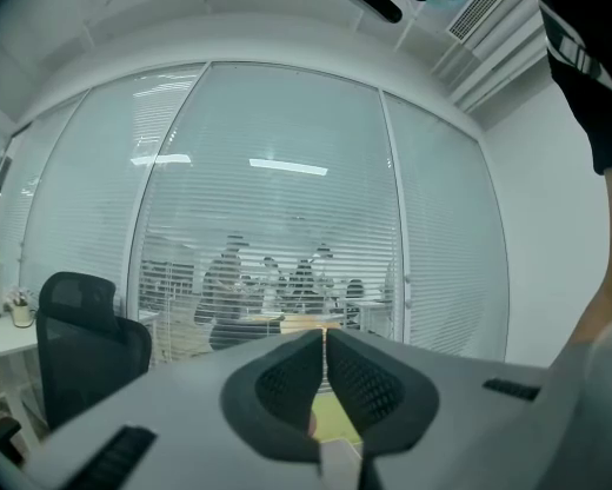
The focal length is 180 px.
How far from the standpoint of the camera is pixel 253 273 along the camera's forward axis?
1.954 ft

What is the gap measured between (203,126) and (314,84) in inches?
25.09

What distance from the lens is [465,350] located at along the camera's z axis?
668 mm

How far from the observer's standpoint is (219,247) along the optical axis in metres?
0.590

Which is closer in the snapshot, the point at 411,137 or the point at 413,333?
the point at 413,333

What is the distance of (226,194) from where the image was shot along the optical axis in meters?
0.620

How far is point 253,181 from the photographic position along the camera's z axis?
0.643m

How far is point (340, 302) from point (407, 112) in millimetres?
1200

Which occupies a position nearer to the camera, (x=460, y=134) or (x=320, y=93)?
(x=320, y=93)

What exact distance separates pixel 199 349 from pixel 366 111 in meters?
1.327

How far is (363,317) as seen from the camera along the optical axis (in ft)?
2.046

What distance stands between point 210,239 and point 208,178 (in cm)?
23.7

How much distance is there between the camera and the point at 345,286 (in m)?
0.631

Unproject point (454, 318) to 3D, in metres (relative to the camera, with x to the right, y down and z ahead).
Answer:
(0.737, 0.378, 0.680)

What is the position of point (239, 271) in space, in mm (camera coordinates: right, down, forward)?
(-226, 90, 589)

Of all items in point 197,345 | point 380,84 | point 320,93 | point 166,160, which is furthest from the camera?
point 380,84

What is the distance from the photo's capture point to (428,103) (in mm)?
953

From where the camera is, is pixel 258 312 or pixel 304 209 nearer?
pixel 258 312

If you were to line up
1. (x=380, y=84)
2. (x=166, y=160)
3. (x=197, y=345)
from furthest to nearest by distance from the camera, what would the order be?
(x=380, y=84) → (x=166, y=160) → (x=197, y=345)

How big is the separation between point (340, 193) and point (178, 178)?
64.5 centimetres

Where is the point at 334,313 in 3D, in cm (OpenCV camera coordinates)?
(10.1, 25.0, 61.3)

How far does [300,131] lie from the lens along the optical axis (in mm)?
713

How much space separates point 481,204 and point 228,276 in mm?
1510
